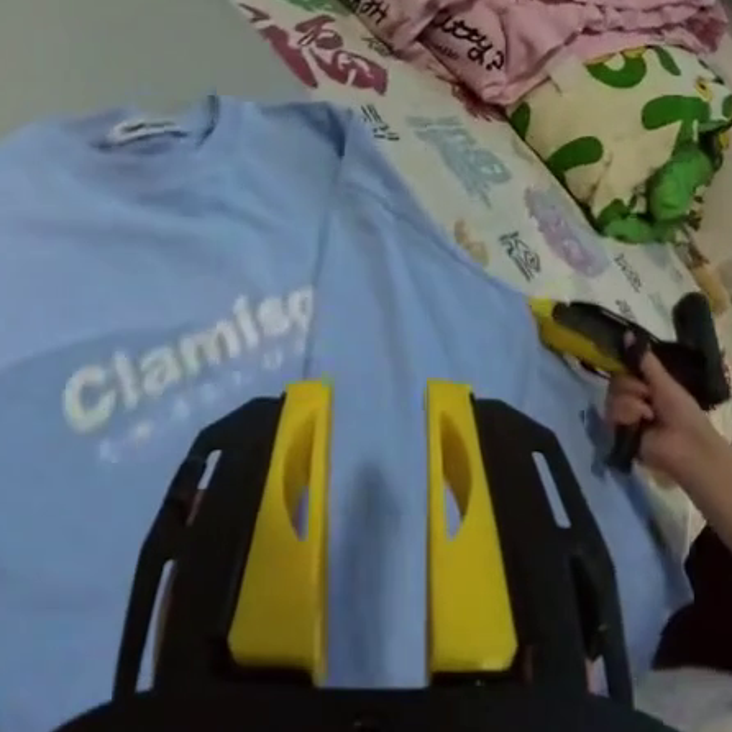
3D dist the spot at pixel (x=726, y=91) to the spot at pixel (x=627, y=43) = 30.5 cm
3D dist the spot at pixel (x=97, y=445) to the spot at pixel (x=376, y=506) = 18.9 cm
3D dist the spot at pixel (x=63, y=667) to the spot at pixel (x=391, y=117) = 65.0 cm
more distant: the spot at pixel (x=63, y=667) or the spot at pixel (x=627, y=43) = the spot at pixel (x=627, y=43)
